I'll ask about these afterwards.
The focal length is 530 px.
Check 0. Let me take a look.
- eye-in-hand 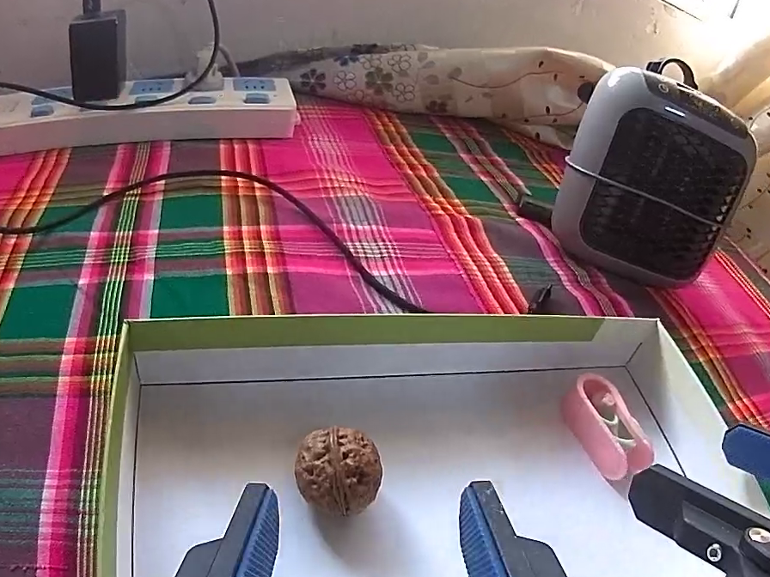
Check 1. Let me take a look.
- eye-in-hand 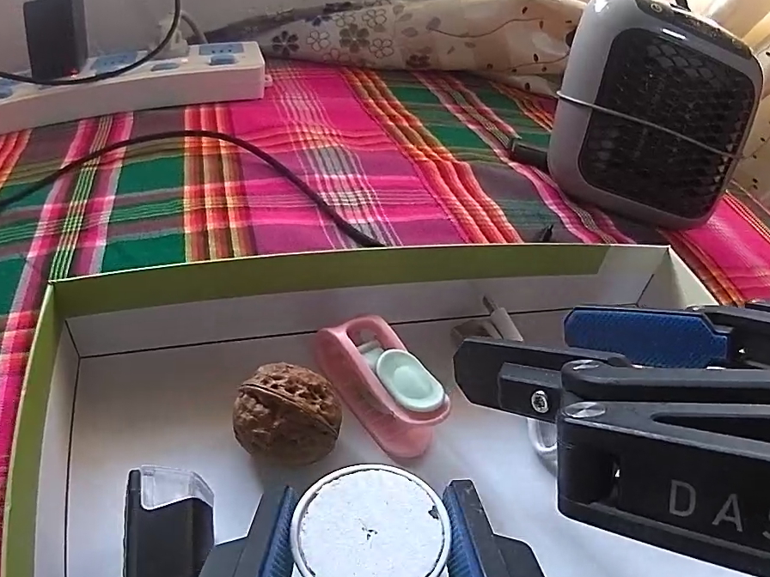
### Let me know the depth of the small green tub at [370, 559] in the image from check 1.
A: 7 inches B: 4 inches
B

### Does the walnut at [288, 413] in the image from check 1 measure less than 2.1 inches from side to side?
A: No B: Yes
B

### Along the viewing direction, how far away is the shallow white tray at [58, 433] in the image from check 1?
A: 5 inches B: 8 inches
A

